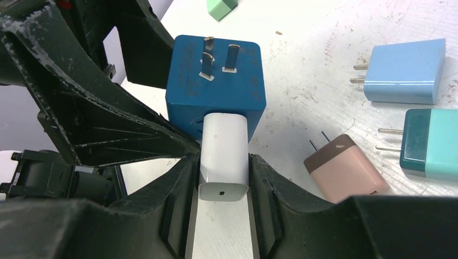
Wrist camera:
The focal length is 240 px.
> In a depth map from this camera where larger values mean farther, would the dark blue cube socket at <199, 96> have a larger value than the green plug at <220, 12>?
No
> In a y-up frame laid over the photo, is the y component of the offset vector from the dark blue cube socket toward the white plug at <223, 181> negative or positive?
Negative
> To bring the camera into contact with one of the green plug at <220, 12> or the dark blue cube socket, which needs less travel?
The dark blue cube socket
